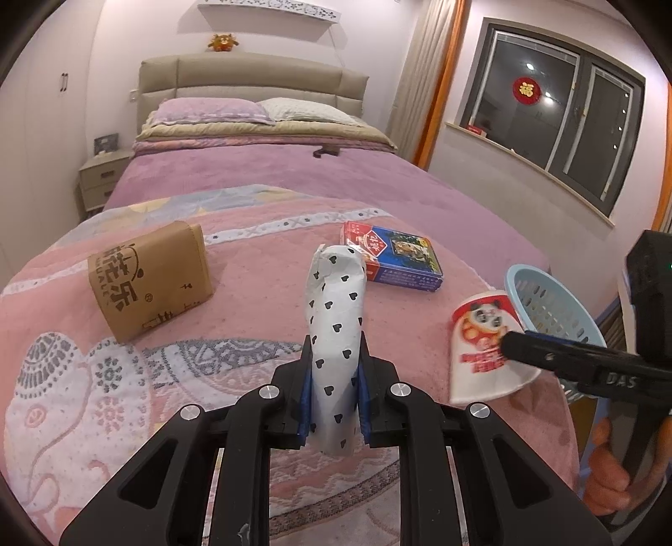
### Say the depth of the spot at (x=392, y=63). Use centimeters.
~189 cm

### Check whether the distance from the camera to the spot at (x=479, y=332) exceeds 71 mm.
yes

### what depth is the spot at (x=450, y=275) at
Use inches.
~10 in

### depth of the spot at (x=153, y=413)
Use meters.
~0.10 m

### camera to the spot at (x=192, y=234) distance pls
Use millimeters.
~145 mm

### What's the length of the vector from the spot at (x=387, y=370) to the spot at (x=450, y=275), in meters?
~0.18 m

